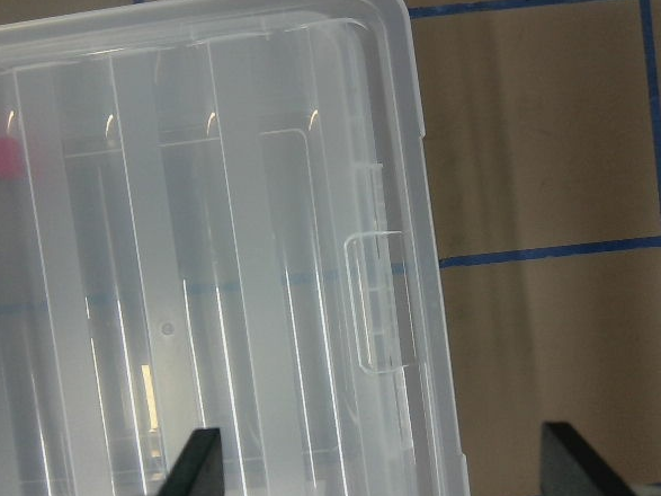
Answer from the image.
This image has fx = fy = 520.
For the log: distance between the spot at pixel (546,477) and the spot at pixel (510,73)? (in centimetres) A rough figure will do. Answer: roughly 43 centimetres
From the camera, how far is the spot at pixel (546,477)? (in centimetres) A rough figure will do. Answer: roughly 14 centimetres
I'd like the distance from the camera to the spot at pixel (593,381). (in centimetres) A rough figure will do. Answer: roughly 50 centimetres
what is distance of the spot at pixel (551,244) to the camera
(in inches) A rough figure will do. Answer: roughly 19 inches
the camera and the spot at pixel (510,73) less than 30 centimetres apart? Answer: no
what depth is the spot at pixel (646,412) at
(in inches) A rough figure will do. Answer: roughly 20 inches
